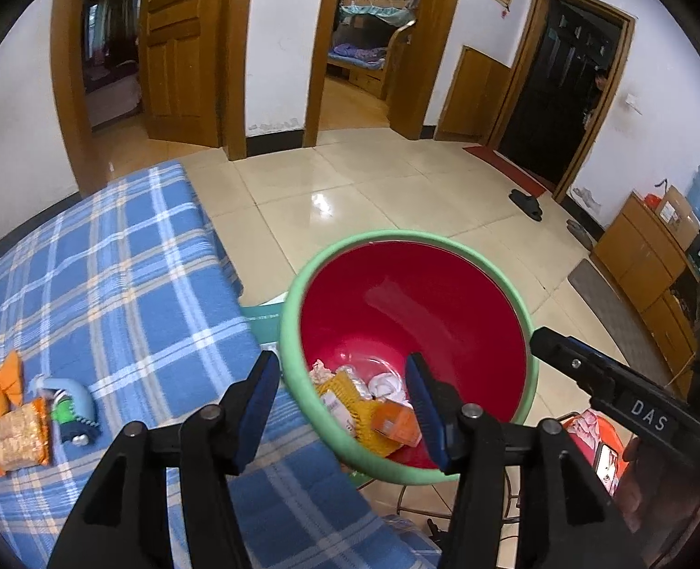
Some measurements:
Operator: The blue plaid cloth at column 120, row 280 — depth?
Robot: Somewhere near 0.179 m.
Operator: Which is the far one, the orange box at column 394, row 424 or pixel column 389, row 180?
Robot: Pixel column 389, row 180, it's more distant.
Operator: camera to pixel column 581, row 306 distance pls
Robot: Roughly 1.100 m.
Operator: what depth is pixel column 414, row 436 at
Robot: 0.297 m.
Operator: Is pixel column 442, row 415 in excess of 0.06 m from the lens? Write 1 for yes and 0 for no.
Robot: 1
Operator: Say the depth of pixel column 229, row 164.
Robot: 1.349 m or so.
Operator: By what amount is pixel column 402, row 243 deeper than pixel column 215, row 432?
Robot: About 0.229 m further away.
